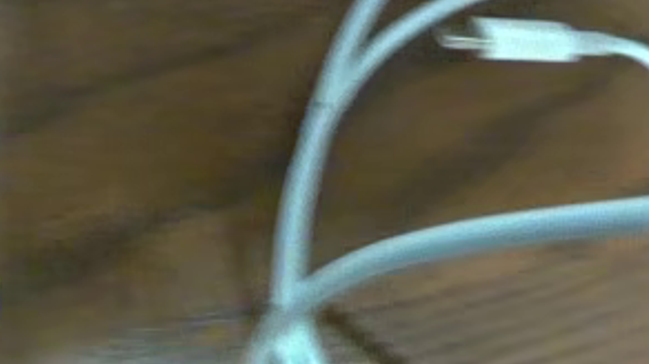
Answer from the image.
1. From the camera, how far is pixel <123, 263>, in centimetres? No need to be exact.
13
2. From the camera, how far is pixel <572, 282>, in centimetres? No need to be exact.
14
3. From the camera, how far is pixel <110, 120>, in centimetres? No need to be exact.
12
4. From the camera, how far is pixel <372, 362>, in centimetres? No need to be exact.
13
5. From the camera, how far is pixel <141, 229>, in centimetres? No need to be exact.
13
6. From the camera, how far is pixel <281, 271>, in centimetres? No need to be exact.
13
